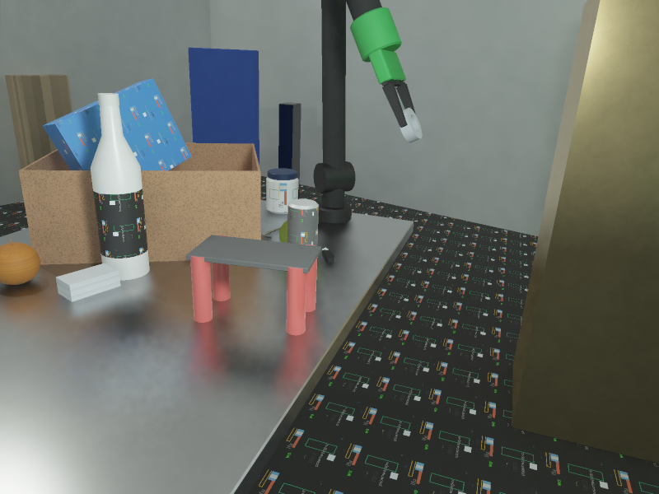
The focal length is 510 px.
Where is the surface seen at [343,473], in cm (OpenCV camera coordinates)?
(3.9, 65.3, 147.4)

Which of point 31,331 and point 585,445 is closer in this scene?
point 31,331

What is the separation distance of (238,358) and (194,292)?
0.421ft

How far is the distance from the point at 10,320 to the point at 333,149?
28.20 inches

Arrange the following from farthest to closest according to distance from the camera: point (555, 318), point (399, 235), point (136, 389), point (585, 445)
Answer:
point (585, 445) > point (555, 318) > point (399, 235) > point (136, 389)

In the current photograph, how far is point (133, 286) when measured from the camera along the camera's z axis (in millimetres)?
846

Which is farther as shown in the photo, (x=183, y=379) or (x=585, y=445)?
(x=585, y=445)

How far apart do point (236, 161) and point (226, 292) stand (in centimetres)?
48.2

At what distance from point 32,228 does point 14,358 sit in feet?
1.069

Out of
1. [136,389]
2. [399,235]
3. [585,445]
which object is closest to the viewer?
[136,389]

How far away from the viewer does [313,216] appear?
2.834ft

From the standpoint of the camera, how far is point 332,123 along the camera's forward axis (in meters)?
1.149

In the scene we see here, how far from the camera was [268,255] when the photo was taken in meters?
0.724

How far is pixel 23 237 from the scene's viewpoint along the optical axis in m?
1.035

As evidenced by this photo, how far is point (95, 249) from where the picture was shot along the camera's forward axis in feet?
3.018

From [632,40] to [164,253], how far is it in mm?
1198

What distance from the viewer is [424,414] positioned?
5.682 ft

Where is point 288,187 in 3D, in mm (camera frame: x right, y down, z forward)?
(-99, -144, 1235)

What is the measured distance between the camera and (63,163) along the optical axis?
1.064m

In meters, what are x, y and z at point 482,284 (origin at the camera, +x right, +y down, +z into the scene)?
(0.828, 0.203, 2.767)

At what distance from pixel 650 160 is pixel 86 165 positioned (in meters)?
1.320

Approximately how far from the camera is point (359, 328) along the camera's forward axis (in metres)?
2.258
